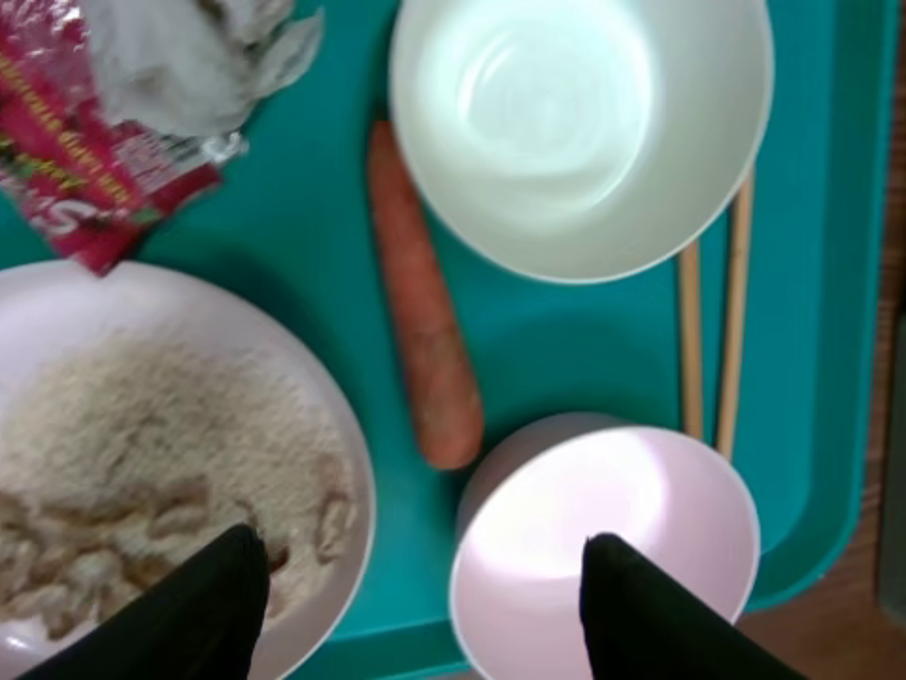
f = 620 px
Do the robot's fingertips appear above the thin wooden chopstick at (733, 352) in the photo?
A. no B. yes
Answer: A
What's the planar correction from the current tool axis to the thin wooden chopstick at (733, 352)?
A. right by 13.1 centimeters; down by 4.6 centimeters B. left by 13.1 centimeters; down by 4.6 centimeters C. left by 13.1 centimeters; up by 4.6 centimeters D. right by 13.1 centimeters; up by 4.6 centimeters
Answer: A
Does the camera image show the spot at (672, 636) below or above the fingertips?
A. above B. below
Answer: B
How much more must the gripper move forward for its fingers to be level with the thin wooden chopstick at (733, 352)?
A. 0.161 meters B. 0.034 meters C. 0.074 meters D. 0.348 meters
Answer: A
